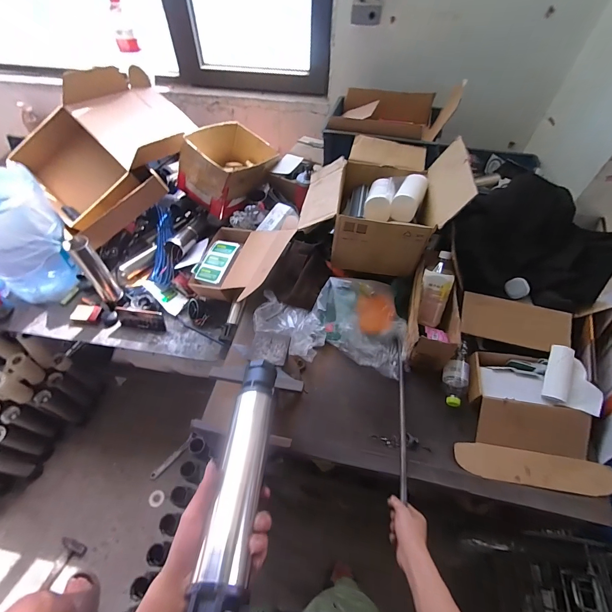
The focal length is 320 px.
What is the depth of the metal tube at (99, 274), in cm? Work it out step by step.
Edges: (72, 237), (118, 302)
Physical span ≈ 25.5 cm
Span in the image = √((118 - 72)² + (302 - 237)²) = 80 px
Depth = focal length · physical span / span in the image = 320 · 25.5 / 80 = 102.0 cm
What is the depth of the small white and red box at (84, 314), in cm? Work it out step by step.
Edges: (71, 313), (100, 315)
Physical span ≈ 10.3 cm
Span in the image = √((100 - 71)² + (315 - 313)²) = 29 px
Depth = focal length · physical span / span in the image = 320 · 10.3 / 29 = 113.7 cm
